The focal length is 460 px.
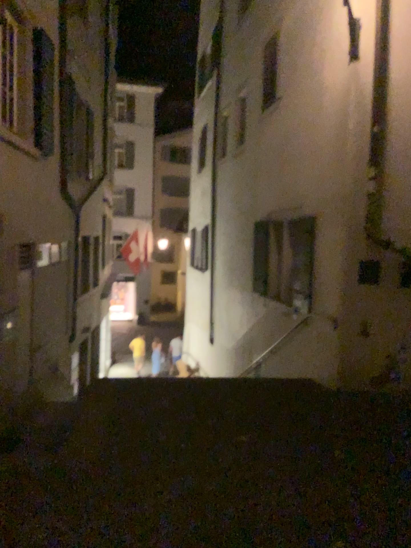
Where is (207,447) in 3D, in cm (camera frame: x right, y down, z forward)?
(2, 148, 379)

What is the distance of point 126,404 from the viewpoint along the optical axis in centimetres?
484

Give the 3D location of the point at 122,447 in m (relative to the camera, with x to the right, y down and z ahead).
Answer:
(-0.67, 1.46, 3.75)

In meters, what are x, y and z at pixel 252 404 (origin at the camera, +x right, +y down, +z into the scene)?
(0.51, 1.45, 4.87)

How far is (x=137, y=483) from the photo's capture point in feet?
10.5

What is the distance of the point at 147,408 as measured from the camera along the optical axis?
4.69m

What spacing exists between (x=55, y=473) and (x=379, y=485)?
7.64ft

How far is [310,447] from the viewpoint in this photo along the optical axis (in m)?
3.86

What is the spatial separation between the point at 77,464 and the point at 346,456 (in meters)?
2.13

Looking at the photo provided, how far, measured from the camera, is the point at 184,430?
4.13 meters

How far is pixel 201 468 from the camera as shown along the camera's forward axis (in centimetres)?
343

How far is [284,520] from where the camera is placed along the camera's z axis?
285 cm

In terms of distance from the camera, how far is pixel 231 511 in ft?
9.53

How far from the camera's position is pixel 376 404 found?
489cm
